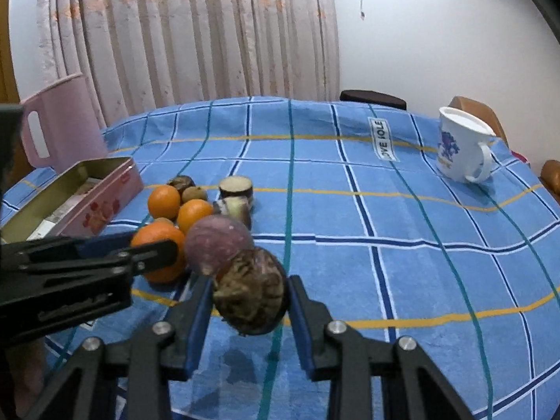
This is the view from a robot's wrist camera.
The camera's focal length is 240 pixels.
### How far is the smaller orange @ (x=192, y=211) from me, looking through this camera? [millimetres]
Somewhere near 207 millimetres.

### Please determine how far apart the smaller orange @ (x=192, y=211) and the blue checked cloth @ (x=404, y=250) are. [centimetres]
It comes to 18.9 centimetres.

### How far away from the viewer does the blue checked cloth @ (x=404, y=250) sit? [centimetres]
The depth is 17.4 centimetres.

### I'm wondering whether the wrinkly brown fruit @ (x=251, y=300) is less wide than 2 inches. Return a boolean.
True

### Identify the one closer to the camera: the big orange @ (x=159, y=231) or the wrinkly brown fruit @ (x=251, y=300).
Going with the wrinkly brown fruit.

